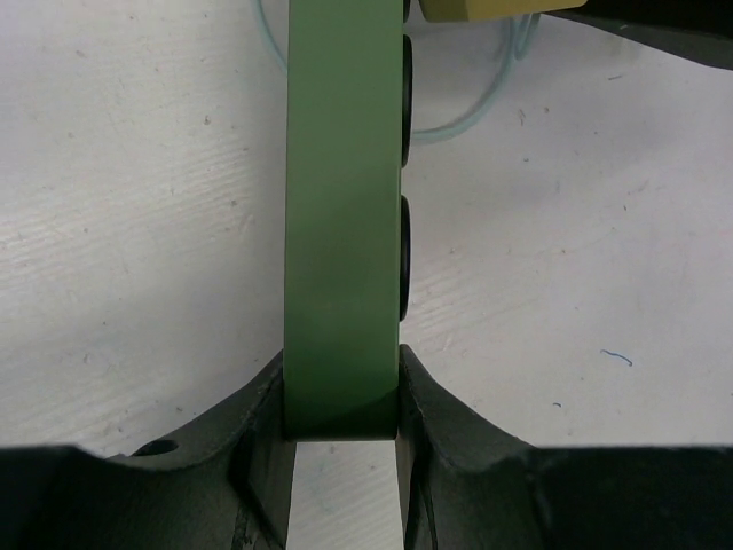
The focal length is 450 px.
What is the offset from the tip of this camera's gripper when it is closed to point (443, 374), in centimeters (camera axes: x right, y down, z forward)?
(3.9, 1.8, 5.1)

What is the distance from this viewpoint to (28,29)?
14.3 cm

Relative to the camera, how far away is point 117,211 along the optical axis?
0.504 ft

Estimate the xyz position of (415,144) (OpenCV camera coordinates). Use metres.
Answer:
(0.018, -0.057, 0.190)

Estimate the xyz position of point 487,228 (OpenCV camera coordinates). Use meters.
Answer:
(0.052, -0.023, 0.204)

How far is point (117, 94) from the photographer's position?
0.499 feet

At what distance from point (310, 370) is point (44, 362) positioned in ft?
0.340

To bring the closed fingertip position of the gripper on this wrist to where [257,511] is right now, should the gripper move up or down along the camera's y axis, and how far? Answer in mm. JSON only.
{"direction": "down", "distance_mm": 20}

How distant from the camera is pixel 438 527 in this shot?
0.065 m

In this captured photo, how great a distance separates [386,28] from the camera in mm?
111

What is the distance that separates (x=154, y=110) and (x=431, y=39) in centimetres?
11.6

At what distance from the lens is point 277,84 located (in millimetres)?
170

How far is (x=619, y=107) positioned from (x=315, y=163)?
19.3 centimetres

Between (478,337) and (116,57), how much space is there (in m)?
0.179

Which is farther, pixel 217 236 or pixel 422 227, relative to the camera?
pixel 422 227

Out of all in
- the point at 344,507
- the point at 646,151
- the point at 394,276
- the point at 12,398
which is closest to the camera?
the point at 394,276

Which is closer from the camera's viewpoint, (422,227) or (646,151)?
(422,227)

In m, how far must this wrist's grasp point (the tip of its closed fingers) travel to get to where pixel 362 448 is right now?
0.062

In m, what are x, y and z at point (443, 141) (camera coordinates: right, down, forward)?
(0.030, -0.060, 0.195)

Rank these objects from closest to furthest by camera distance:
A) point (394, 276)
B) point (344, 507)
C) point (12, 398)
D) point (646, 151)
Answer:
point (394, 276) < point (12, 398) < point (344, 507) < point (646, 151)

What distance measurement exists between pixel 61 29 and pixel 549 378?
0.795ft

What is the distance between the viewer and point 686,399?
25.4 centimetres

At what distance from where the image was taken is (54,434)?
0.150 m

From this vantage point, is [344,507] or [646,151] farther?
[646,151]

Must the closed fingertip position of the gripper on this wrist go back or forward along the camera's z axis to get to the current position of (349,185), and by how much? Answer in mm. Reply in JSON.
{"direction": "back", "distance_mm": 39}

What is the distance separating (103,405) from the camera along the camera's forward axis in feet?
0.506

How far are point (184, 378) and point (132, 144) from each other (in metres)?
0.085
